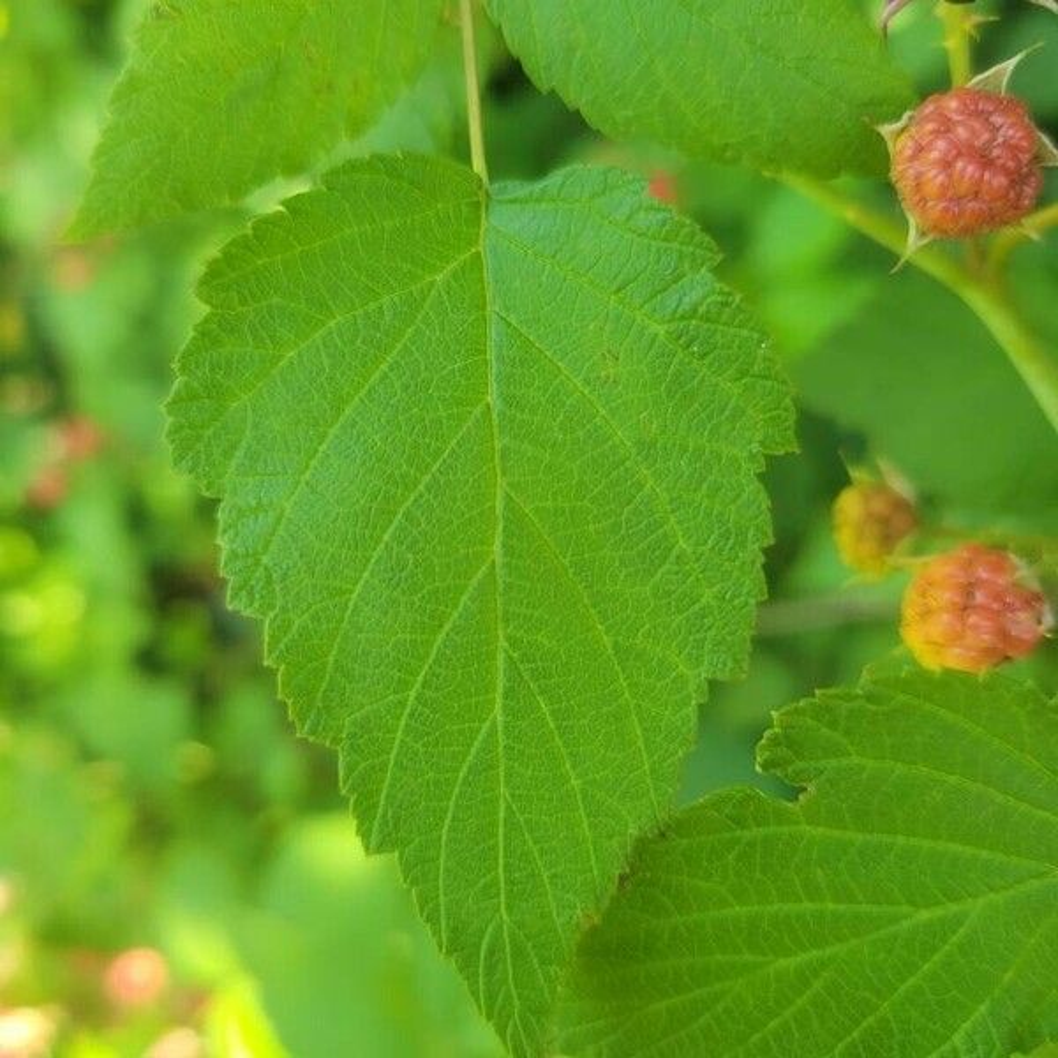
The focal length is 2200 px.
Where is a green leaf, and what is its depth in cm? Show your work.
Position in the image: (487, 524)
Opposite edges: (445, 164), (536, 1046)
Size in the image = √((536 - 445)² + (1046 - 164)²) = 887 px
Actual size ≈ 6.9 cm
Depth = focal length · actual size / size in the image = 2200 · 6.9 / 887 = 17.1 cm
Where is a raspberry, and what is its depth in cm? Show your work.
Position in the image: (968, 163)
Opposite edges: (905, 207), (1030, 119)
Size in the image = √((1030 - 905)² + (207 - 119)²) = 153 px
Actual size ≈ 1.2 cm
Depth = focal length · actual size / size in the image = 2200 · 1.2 / 153 = 17.3 cm
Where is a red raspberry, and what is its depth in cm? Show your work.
Position in the image: (972, 610)
Opposite edges: (903, 616), (1046, 603)
Size in the image = √((1046 - 903)² + (616 - 603)²) = 144 px
Actual size ≈ 1.2 cm
Depth = focal length · actual size / size in the image = 2200 · 1.2 / 144 = 18.3 cm
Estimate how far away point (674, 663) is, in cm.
17.0
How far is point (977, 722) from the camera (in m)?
0.178
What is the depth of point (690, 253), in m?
0.176
